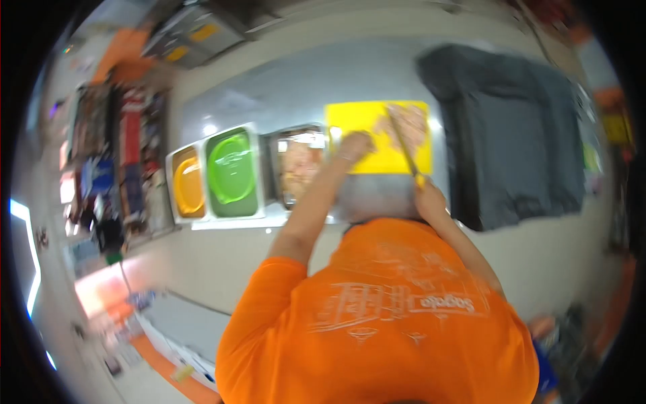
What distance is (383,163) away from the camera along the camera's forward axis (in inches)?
24.93

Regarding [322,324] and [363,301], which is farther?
[363,301]

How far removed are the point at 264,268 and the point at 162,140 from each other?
241.7 cm

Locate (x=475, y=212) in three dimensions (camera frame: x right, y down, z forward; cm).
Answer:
(43.4, 2.0, 48.7)

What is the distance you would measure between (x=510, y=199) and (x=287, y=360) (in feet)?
2.17

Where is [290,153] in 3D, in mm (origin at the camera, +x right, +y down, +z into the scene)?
(-128, -183, 715)

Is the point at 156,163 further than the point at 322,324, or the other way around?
the point at 156,163

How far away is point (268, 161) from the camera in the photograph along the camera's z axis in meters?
0.74

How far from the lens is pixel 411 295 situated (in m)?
0.24

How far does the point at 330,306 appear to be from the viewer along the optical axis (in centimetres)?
23.6

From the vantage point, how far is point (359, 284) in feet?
0.88

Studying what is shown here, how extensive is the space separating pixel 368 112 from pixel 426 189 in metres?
0.31

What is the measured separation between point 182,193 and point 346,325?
0.88 metres

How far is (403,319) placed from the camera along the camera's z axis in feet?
0.67

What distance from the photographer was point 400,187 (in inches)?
24.89

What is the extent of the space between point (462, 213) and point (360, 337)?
554 mm

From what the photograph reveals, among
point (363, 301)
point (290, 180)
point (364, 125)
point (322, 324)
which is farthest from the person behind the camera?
point (290, 180)

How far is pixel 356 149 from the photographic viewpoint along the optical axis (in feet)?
1.87

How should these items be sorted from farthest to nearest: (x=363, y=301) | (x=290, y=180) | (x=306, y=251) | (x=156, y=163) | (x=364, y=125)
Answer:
(x=156, y=163), (x=290, y=180), (x=364, y=125), (x=306, y=251), (x=363, y=301)

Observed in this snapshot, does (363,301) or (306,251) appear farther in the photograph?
(306,251)

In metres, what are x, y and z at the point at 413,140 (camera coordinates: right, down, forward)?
(0.276, -0.206, 0.594)

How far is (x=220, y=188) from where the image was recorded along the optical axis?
0.70 meters

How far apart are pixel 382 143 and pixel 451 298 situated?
521 mm
